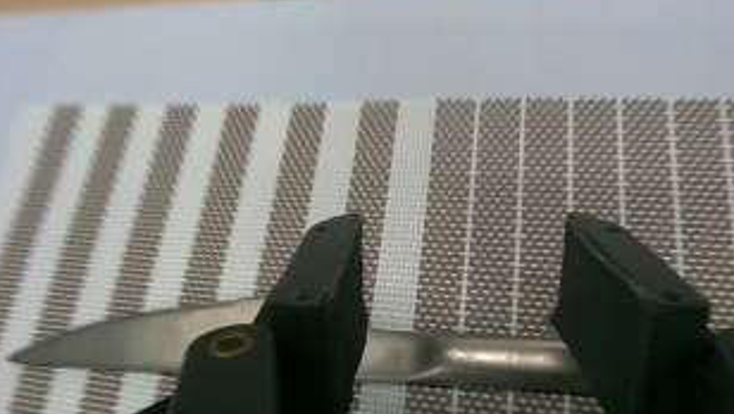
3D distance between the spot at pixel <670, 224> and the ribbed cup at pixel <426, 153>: Ribbed cup not visible.
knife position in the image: <451, 358>
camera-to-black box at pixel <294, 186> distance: Not in frame.
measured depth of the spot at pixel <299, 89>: 169 millimetres.
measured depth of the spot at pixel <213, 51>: 186 millimetres.
